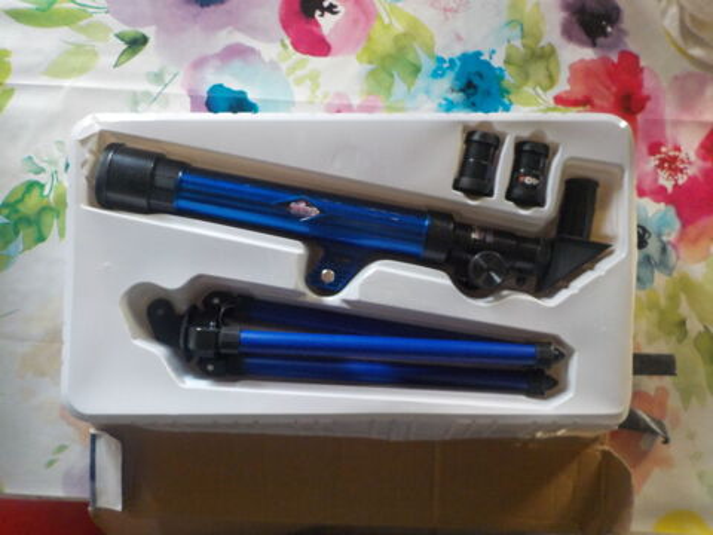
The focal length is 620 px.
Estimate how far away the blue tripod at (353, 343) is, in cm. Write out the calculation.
Edges: (151, 330), (561, 354)
Physical size ~ 33.2 cm
Size in the image = sqrt((561 - 151)**2 + (354 - 330)**2) = 411 px
Depth = focal length * physical size / size in the image = 620 * 33.2 / 411 = 50.1 cm
